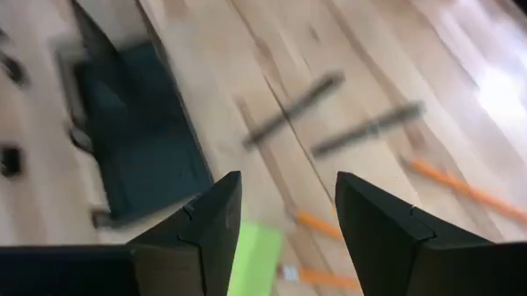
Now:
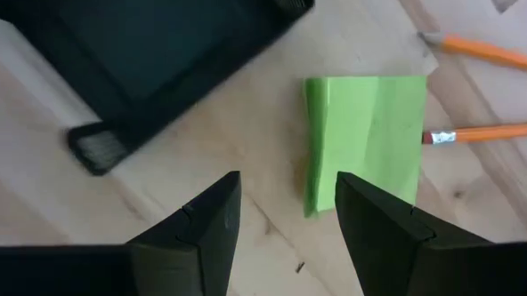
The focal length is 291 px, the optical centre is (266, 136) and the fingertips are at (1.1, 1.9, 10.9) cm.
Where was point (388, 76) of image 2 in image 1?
[264, 229]
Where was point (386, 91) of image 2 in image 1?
[261, 239]
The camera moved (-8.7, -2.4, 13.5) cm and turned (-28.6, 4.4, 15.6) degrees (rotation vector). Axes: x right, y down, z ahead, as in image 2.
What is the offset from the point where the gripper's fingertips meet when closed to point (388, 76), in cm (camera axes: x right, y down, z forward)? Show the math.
Same point in image 1: (264, 229)
Lens distortion: small
Corrected for the turn = (264, 229) rotated by (28.6, -4.4, -15.6) degrees = (247, 82)
Shift in x = 247 − 388 = -141 px
Pixels from centre = 247 − 266 = -19 px
Depth = (focal length × move right − pixels from centre × move ahead) ÷ shift = (291 × (-8.7) − (-19) × 13.5) ÷ (-141) = (-2531.7 − (-256.5)) ÷ (-141) = -2275.2 ÷ (-141) = 16.1 cm
Right of the camera = (x − centre x) × depth ÷ focal length = (388 − 266) × 16.1 ÷ 291 = 6.7 cm
Down from the camera = (y − centre y) × depth ÷ focal length = (76 − 136) × 16.1 ÷ 291 = -3.3 cm
From the fingertips = (right, down, depth) − fingertips = (6.7, -3.3, 16.1) − (1.1, 1.9, 10.9) = (5.6, -5.2, 5.2) cm
Between the fingers? no
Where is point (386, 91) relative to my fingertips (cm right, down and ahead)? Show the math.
Same point in image 1: (261, 239)
Lens distortion: small
Corrected for the turn = (261, 239) rotated by (28.6, -4.4, -15.6) degrees = (246, 92)
Shift in x = 246 − 386 = -140 px
Pixels from centre = 246 − 266 = -20 px
Depth = (focal length × move right − pixels from centre × move ahead) ÷ shift = (291 × (-8.7) − (-20) × 13.5) ÷ (-140) = (-2531.7 − (-270)) ÷ (-140) = -2261.7 ÷ (-140) = 16.2 cm
Right of the camera = (x − centre x) × depth ÷ focal length = (386 − 266) × 16.2 ÷ 291 = 6.7 cm
Down from the camera = (y − centre y) × depth ÷ focal length = (91 − 136) × 16.2 ÷ 291 = -2.5 cm
From the fingertips = (right, down, depth) − fingertips = (6.7, -2.5, 16.2) − (1.1, 1.9, 10.9) = (5.6, -4.4, 5.3) cm
Between the fingers? no
